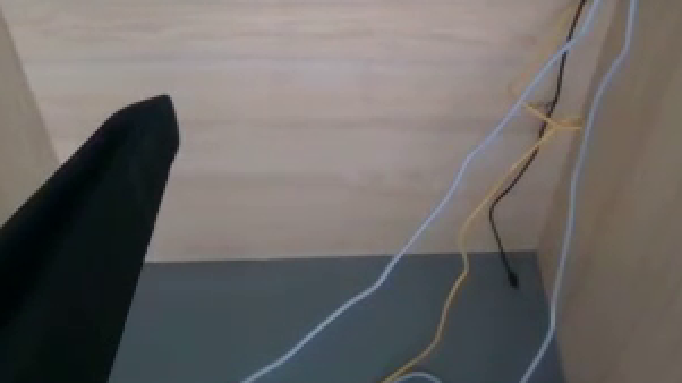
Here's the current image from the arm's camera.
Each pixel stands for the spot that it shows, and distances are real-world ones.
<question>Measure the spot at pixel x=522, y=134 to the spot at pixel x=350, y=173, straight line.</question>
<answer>0.251 m</answer>
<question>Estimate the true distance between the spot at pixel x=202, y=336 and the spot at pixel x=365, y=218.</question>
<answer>0.299 m</answer>
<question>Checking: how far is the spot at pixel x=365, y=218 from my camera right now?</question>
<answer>1.176 m</answer>
